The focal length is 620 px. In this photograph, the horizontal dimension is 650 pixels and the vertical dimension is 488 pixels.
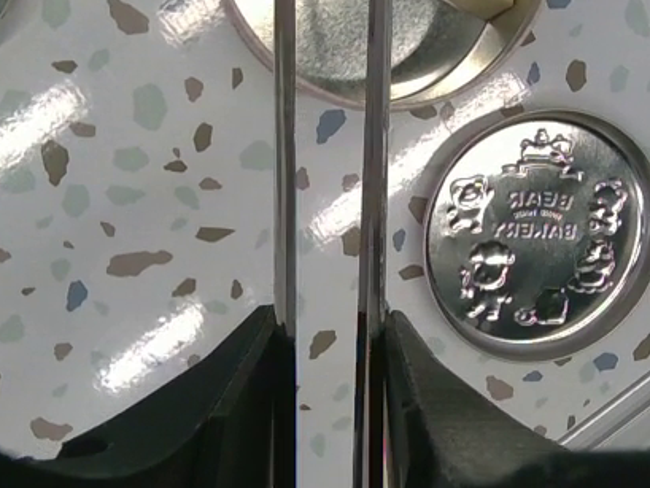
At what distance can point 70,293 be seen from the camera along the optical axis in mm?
308

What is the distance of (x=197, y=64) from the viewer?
28.7 cm

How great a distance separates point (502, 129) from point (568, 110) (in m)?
0.036

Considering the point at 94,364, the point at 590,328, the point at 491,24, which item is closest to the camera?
the point at 491,24

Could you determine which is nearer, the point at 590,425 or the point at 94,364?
the point at 94,364

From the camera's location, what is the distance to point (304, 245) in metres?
0.316

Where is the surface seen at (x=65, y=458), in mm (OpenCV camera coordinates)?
(-27, 23, 68)

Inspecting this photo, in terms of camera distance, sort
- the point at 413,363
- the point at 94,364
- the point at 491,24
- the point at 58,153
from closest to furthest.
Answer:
the point at 413,363, the point at 491,24, the point at 58,153, the point at 94,364

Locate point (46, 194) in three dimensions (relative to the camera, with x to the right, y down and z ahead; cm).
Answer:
(-12.9, -2.3, 29.4)

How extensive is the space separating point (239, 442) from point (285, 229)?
217mm

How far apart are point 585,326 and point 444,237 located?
10.1 centimetres

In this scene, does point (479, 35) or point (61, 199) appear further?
point (61, 199)

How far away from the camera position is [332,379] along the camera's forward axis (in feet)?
1.109

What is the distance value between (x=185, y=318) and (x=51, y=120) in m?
0.113

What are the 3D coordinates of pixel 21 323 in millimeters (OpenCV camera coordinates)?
(-146, 38, 308)

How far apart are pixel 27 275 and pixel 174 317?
0.231ft

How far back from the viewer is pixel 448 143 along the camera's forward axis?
12.31 inches

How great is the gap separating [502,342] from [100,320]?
212mm

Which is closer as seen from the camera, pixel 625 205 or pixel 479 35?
pixel 479 35

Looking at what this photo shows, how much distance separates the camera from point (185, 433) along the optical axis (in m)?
0.079

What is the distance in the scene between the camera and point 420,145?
311mm

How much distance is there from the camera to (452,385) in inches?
3.73

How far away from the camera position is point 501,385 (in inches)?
13.91
